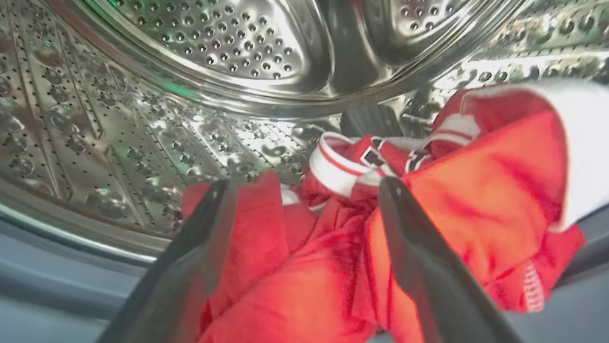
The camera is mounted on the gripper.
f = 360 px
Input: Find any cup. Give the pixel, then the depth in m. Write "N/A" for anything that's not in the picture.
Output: N/A
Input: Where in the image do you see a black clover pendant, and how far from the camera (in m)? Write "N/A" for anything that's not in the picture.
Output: N/A
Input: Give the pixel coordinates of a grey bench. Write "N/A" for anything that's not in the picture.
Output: N/A
